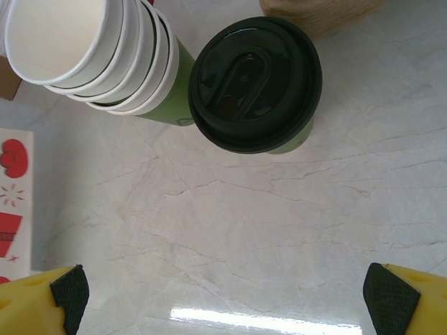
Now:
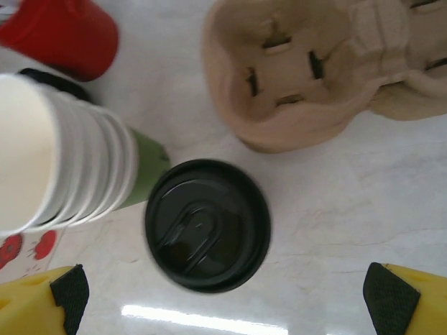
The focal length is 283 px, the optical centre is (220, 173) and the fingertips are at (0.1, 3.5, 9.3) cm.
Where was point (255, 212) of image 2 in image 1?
[301, 51]
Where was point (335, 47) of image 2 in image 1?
out of view
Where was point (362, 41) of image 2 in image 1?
out of view
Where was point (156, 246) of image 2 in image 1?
[202, 103]
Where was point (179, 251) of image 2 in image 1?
[226, 106]
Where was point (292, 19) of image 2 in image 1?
out of view
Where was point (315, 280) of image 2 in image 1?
[375, 180]
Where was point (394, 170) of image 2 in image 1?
out of view
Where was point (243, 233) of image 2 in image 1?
[292, 69]
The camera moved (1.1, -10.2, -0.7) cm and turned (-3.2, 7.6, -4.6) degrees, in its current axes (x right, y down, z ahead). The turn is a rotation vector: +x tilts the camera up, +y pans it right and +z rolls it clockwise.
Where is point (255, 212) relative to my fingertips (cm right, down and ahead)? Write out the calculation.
Match in image 1: (301, 51)
Lens distortion: small
Corrected for the turn = (301, 51) rotated by (3.2, -7.6, 4.6) degrees = (273, 41)
Disparity in y = 41 − 212 = -171 px
Pixels from centre = 41 − 173 = -132 px
Depth = (focal length × move down − pixels from centre × move ahead) ÷ disparity = (283 × (-10.2) − (-132) × (-0.7)) ÷ (-171) = (-2886.6 − 92.4) ÷ (-171) = -2979 ÷ (-171) = 17.4 cm
Right of the camera = (x − centre x) × depth ÷ focal length = (255 − 220) × 17.4 ÷ 283 = 2.2 cm
Down from the camera = (y − centre y) × depth ÷ focal length = (212 − 173) × 17.4 ÷ 283 = 2.4 cm
Offset = (right, down, depth) − fingertips = (2.2, 2.4, 17.4) − (0.1, 3.5, 9.3) = (2.1, -1.1, 8.1) cm
Is that point where the fingertips would close? no
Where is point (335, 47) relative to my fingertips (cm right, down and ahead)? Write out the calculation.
Match in image 1: out of view, so can't triangulate
Depth by eye ≈ 19.0 cm
Right of the camera ≈ 7.8 cm
Down from the camera ≈ -8.6 cm
Offset = (right, down, depth) − fingertips = (7.8, -8.6, 19.0) − (0.1, 3.5, 9.3) = (7.7, -12.1, 9.7) cm
Is that point where the fingertips would close? no
